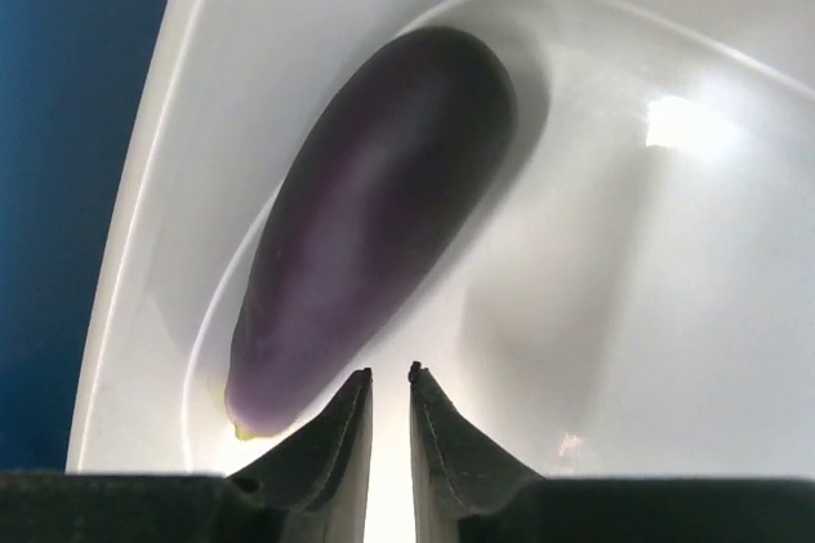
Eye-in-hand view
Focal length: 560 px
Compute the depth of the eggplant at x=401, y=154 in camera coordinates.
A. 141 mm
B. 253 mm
A.
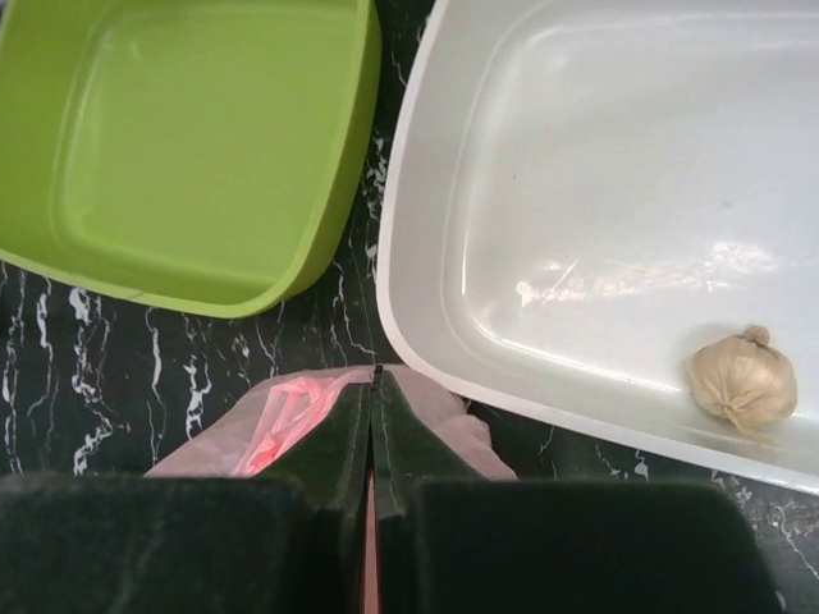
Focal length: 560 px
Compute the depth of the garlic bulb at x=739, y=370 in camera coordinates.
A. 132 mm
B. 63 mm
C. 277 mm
C.
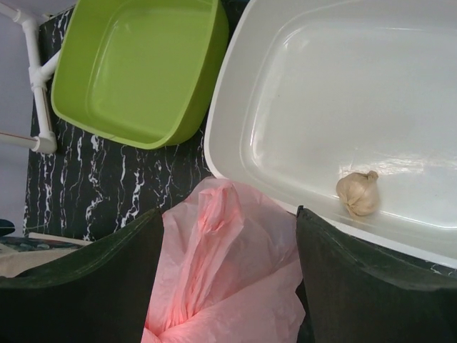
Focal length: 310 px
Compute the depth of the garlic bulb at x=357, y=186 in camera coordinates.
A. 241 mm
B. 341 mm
B.
